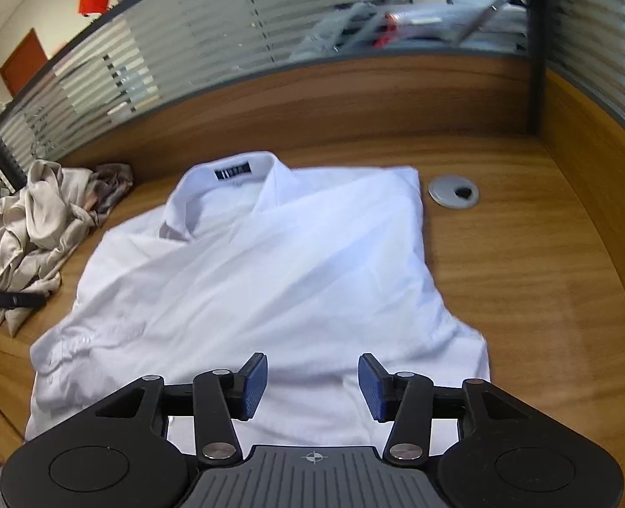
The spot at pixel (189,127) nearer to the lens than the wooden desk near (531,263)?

no

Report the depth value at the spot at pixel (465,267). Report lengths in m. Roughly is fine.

0.28 m

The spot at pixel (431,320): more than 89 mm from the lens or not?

yes

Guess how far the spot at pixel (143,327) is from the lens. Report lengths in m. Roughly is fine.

0.29 m

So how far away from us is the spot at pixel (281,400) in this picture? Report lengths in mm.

223 mm

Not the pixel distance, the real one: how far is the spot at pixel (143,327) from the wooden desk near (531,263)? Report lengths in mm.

396 mm

